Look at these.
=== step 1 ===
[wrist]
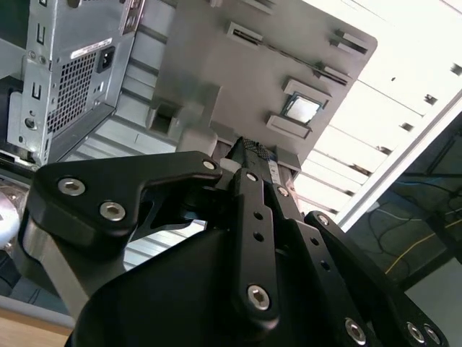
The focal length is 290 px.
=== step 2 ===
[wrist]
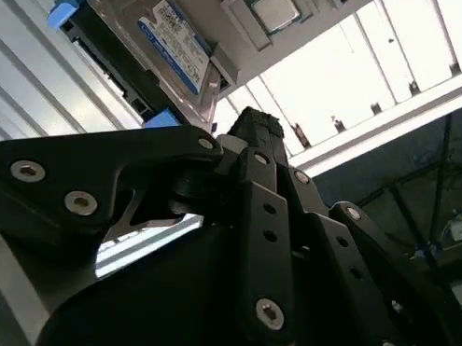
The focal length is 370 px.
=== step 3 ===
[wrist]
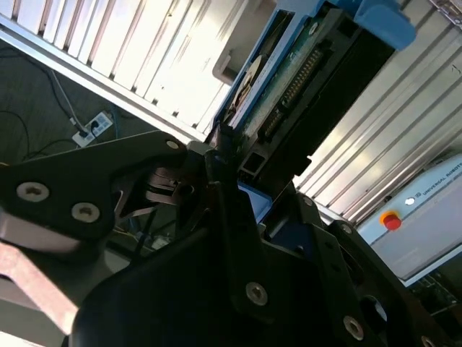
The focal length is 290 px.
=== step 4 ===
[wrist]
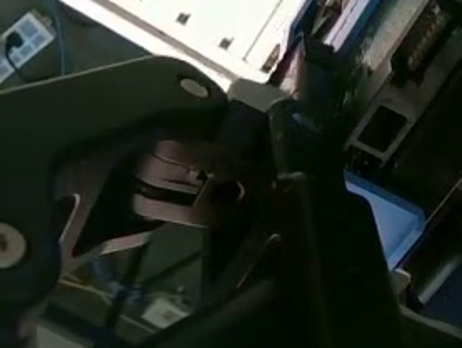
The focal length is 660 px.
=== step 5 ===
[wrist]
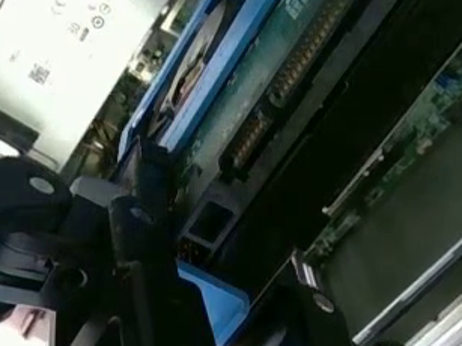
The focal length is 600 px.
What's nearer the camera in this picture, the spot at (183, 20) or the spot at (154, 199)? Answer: The spot at (154, 199), by the look of it.
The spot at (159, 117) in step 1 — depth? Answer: Somewhere near 13.7 inches.
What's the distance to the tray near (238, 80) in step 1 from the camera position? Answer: Maybe 13.4 inches.
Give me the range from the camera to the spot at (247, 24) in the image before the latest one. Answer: It's about 21.4 inches away.
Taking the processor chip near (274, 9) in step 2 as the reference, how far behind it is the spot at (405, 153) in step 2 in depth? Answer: Something like 41.0 inches.
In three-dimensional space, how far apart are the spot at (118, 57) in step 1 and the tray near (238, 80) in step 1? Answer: Close to 5.5 inches.
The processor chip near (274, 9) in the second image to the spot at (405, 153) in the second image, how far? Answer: Somewhere around 47.5 inches.
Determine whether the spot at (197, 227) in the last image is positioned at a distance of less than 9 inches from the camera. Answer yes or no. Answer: yes
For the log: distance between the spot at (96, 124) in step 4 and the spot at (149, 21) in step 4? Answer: I get 18.7 inches.
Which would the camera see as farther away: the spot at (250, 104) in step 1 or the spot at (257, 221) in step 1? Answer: The spot at (250, 104) in step 1 lies farther out.
